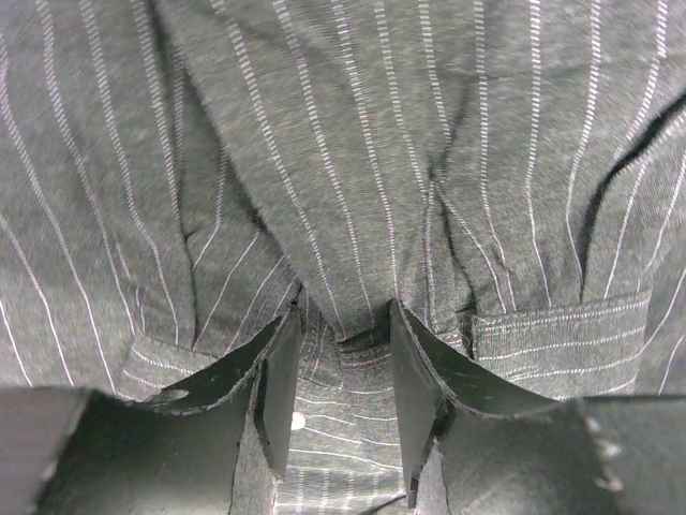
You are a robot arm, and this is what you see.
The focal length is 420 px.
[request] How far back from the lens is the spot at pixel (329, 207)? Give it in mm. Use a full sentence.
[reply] Seen from the camera, the spot at pixel (329, 207) lies at a depth of 125 millimeters.
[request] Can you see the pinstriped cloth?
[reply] Yes.
